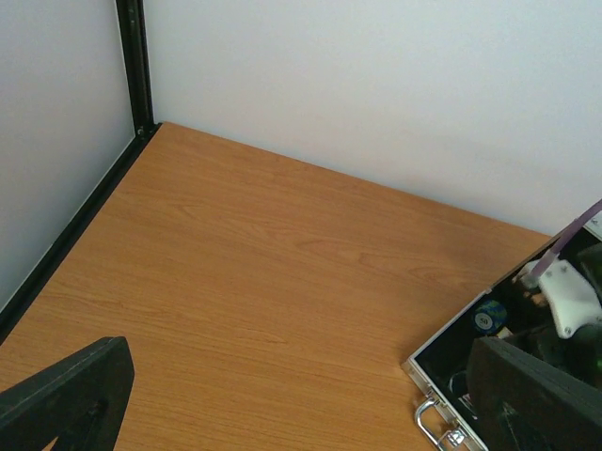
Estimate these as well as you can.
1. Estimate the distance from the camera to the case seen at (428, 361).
The depth of the case seen at (428, 361) is 505 mm.
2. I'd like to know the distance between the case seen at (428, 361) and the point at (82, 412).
A string stretched from the case seen at (428, 361) to the point at (82, 412) would measure 507 mm.
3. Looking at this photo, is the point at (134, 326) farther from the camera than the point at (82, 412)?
yep
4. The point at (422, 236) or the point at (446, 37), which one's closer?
Checking the point at (446, 37) against the point at (422, 236), the one with less depth is the point at (446, 37).
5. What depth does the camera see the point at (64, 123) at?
Looking through the camera, the point at (64, 123) is about 515 mm away.
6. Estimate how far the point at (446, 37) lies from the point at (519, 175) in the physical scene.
Between the point at (519, 175) and the point at (446, 37), the distance is 310 mm.
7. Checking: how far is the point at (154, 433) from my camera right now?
From where the picture was taken, the point at (154, 433) is about 398 mm away.
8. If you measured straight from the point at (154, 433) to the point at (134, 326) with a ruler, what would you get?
The distance separating the point at (154, 433) and the point at (134, 326) is roughly 130 mm.
